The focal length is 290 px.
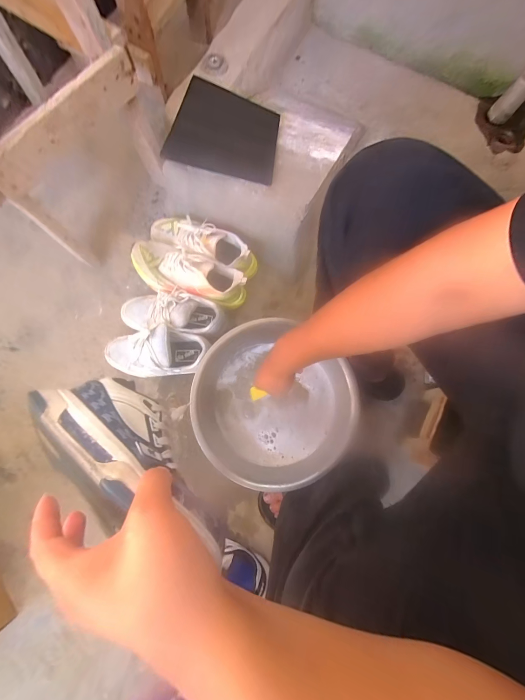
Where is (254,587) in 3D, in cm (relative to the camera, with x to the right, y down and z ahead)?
(-1.5, 44.0, 54.5)

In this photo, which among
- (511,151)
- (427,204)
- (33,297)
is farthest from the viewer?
(511,151)

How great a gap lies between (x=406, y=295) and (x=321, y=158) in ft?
2.288

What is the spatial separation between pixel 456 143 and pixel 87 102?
47.52 inches

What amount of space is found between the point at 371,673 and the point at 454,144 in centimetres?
146.0

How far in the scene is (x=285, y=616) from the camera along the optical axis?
0.186 metres

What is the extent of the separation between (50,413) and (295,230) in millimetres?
605

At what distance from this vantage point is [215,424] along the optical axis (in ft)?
2.206

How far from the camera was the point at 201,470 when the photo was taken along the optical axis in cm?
70.9

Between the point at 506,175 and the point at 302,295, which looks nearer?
the point at 302,295

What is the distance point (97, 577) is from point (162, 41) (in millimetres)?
1403

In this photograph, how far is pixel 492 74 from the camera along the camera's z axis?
1170 mm

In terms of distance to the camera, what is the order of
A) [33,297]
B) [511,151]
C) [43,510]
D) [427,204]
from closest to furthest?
1. [43,510]
2. [427,204]
3. [33,297]
4. [511,151]

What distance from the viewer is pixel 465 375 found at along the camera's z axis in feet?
1.435

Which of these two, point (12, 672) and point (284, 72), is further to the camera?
point (284, 72)

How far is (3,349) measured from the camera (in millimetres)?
743

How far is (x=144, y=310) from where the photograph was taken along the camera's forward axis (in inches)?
28.80

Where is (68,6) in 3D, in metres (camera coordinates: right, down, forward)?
(-0.336, -0.594, 0.509)

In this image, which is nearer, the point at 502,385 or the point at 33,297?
the point at 502,385

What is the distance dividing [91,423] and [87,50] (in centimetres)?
73.2

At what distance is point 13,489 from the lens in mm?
658

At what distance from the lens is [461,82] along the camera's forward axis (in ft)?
3.917

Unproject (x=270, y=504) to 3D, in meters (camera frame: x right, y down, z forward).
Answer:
(0.018, 0.350, 0.665)
